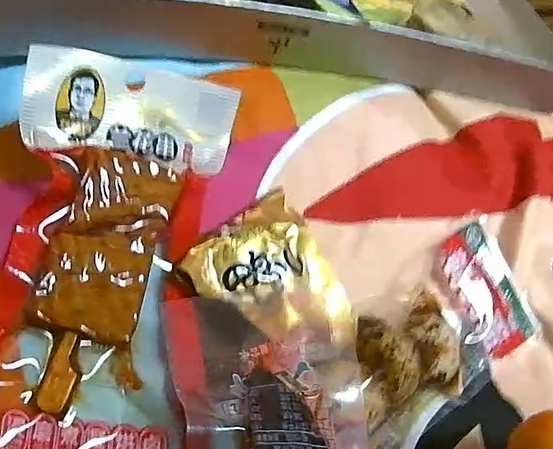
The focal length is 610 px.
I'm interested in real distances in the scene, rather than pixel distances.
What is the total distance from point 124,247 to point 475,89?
0.691ft

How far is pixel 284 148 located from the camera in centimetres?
25.4

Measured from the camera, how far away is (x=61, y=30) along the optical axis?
0.233m

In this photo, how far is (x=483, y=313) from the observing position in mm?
254

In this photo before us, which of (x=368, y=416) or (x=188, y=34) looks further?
(x=188, y=34)

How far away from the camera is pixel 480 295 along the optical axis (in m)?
0.256

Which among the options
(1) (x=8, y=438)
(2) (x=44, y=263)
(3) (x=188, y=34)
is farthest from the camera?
(3) (x=188, y=34)

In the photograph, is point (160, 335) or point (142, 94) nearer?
point (160, 335)

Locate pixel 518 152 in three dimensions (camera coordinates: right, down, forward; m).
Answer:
(0.121, -0.040, 0.295)

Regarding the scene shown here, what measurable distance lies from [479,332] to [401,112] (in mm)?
110

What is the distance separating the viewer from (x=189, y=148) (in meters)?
0.219

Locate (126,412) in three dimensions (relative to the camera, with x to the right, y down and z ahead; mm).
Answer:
(-46, 55, 175)

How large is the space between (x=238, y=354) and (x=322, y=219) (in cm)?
8.4

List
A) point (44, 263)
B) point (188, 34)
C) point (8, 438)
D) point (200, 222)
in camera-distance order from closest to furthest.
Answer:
point (8, 438) < point (44, 263) < point (200, 222) < point (188, 34)

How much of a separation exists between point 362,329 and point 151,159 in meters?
0.096

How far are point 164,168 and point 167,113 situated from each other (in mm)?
21

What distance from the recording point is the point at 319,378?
19.2 cm

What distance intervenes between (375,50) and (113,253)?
0.159 m

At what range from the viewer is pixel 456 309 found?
25.1 centimetres

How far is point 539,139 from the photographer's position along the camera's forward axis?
12.13 inches

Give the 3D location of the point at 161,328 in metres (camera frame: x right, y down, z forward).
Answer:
(-0.037, 0.033, 0.193)

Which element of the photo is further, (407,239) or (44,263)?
(407,239)

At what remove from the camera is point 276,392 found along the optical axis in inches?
5.99
